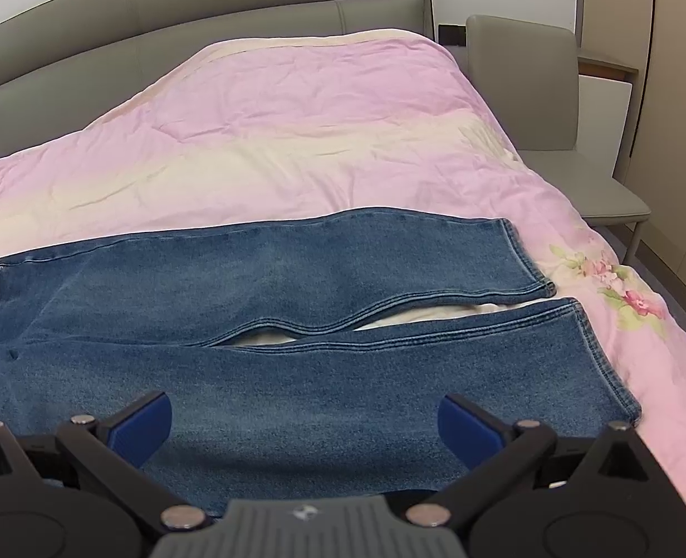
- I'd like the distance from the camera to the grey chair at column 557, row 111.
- 113.2 centimeters
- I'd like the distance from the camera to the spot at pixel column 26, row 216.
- 65.7 centimeters
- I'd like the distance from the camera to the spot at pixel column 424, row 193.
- 61.6 centimeters
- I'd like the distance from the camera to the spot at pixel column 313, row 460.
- 30.5 centimeters
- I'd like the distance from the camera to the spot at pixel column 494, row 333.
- 42.3 centimeters
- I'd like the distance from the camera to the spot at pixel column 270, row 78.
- 93.1 centimeters
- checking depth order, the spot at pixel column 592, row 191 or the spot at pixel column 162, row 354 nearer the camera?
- the spot at pixel column 162, row 354
